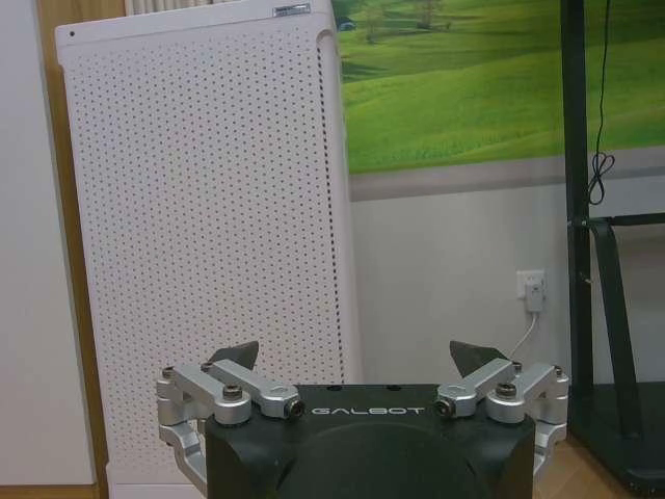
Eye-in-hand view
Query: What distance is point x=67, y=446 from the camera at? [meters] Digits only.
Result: 0.923
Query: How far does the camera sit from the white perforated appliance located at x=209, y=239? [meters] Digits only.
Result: 0.820
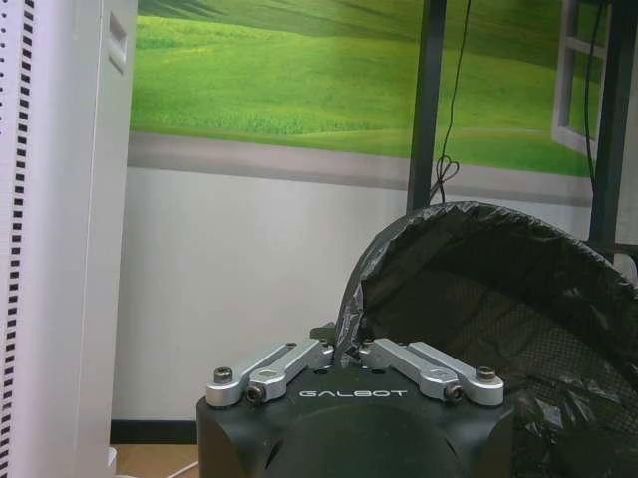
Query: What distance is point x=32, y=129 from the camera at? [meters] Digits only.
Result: 0.446
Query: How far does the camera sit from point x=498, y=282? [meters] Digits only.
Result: 0.282
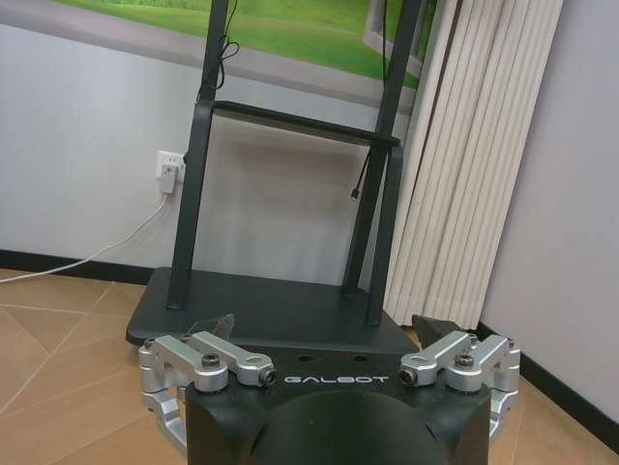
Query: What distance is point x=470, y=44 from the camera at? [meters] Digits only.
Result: 1.093
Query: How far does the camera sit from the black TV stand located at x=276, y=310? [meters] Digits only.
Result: 1.033
